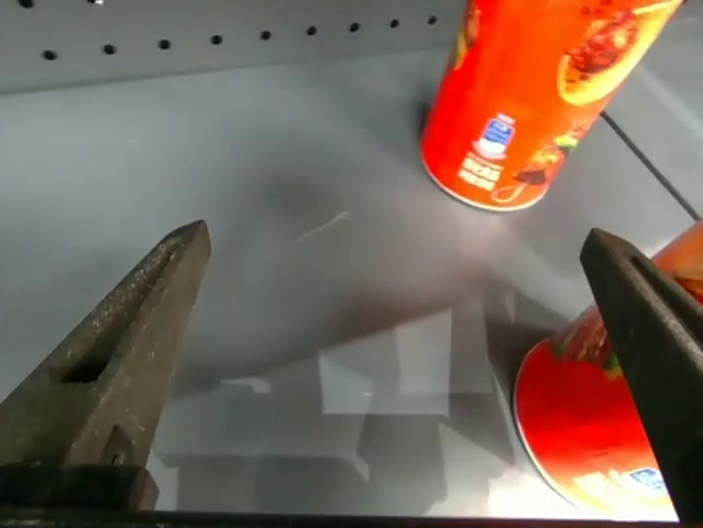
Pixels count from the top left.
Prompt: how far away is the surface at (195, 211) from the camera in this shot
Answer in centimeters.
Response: ~20.1 cm.

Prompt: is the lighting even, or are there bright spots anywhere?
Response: it's uneven, with a bright glare near the bottom right and reflections on the shiny grey surface.

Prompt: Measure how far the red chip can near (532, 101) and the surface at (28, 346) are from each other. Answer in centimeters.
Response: ~19.7 cm.

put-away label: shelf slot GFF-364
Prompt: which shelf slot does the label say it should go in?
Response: GFF-364

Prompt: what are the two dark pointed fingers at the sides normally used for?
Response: gripping and picking things up

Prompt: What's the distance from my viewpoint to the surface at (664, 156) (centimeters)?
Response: ~29.8 cm.

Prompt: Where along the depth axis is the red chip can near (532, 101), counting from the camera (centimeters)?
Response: ~17.7 cm.

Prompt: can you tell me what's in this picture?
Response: two red cylindrical cans with food pictures on them are on a shiny grey metal surface, seen between two dark gripper fingers.

